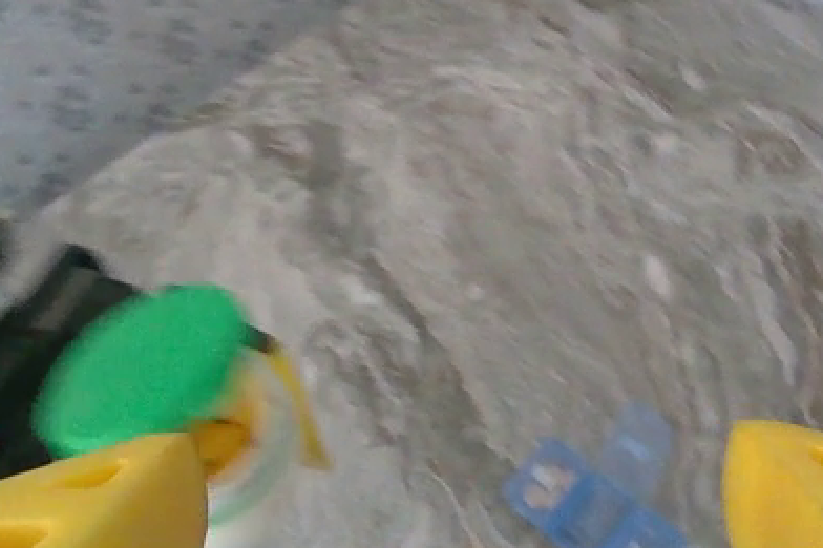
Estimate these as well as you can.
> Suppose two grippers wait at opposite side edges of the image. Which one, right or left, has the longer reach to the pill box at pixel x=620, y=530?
left
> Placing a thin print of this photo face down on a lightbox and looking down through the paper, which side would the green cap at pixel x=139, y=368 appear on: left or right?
right
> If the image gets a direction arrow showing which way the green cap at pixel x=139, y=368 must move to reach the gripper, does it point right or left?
right
